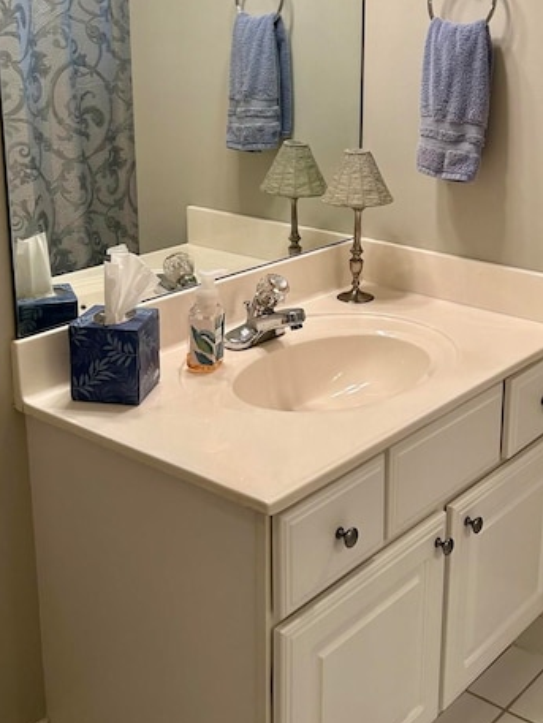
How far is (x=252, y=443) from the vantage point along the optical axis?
1.57m

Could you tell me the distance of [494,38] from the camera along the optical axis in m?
2.01

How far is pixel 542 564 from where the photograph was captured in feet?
7.22

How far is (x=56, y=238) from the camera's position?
1.77 m

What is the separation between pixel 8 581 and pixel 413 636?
715mm

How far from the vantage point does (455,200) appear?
2170 mm

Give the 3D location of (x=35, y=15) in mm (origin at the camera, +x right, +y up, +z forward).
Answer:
(-385, 565, 1634)

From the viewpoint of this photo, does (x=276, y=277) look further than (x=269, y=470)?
Yes

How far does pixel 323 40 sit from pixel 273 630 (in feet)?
4.21

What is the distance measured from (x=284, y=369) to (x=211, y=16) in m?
0.72

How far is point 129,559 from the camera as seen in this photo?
1688mm

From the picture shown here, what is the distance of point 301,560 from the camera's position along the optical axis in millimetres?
1509

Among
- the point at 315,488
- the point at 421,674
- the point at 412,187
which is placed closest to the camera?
the point at 315,488

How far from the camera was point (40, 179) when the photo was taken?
1.71 meters

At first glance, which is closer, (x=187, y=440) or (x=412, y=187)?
(x=187, y=440)

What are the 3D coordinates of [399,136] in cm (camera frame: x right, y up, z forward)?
(29, 50, 223)

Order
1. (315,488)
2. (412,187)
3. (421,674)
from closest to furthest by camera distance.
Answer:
(315,488), (421,674), (412,187)

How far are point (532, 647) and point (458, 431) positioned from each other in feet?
2.75

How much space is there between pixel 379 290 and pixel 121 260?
0.79 m

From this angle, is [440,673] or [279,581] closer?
[279,581]

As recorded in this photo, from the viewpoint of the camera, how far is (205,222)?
2.06 meters

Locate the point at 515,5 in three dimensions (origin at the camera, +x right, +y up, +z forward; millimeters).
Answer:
(487, 710, 1955)

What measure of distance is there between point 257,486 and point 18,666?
76 centimetres
